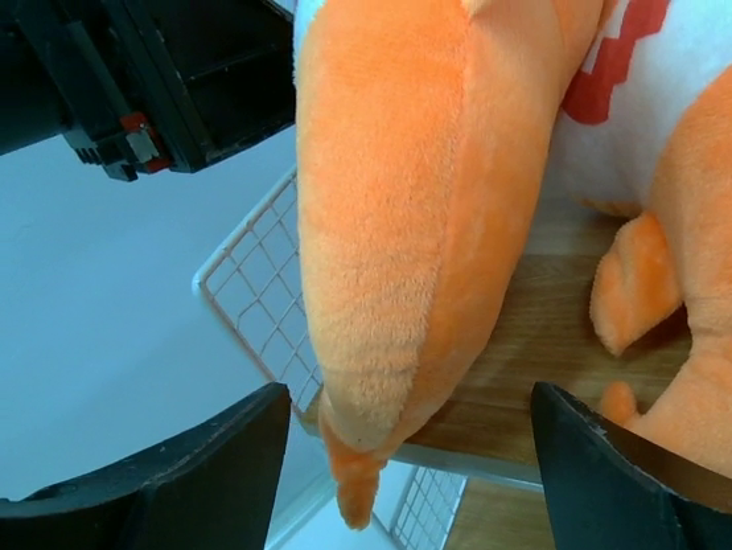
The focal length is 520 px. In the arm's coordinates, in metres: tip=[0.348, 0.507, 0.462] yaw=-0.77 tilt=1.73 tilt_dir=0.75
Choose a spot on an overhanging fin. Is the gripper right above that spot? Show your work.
Overhanging fin: at (383, 265)
Spot straight below the gripper: (409, 391)
Error right in the picture ≈ 0.010 m, ignoring height (the point only appears left of the landing spot because of the viewpoint)
Error up in the picture ≈ -0.009 m, ignoring height (the point only appears above the landing spot because of the viewpoint)
Picture right, in the arm's axes = (cos(yaw), sin(yaw)) = (cos(-0.77), sin(-0.77)) = (0.718, -0.696)
Picture up, in the arm's axes = (-sin(yaw), cos(yaw)) = (0.696, 0.718)
Move = error right × picture right + error up × picture up = 0.010 × (0.718, -0.696) + (-0.009) × (0.696, 0.718) = (0.001, -0.013) m
Goal = tip + move = (0.348, 0.507) + (0.001, -0.013) = (0.349, 0.494) m
Length of the move = √(0.001² + (-0.013)²) = 0.013 m
Lined up (within 0.02 m)? 0.013 < 0.02, so yes
